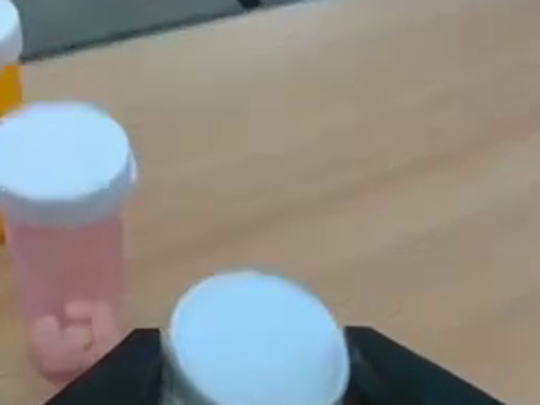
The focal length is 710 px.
Relative to the camera, is the spot at (x=160, y=340) farther off than the shelf near (x=530, y=145)? Reply YES or NO.
NO
The spot at (x=427, y=47) is how far from the camera?
approximately 28.1 cm
Say which is nearer to the lens: the spot at (x=534, y=329) or the spot at (x=248, y=47).
the spot at (x=534, y=329)
Looking from the camera, how much further away is the spot at (x=204, y=174) than the spot at (x=77, y=202)?
approximately 9.7 cm
Depth of the spot at (x=186, y=331) from the viewer?
approximately 10.1 cm
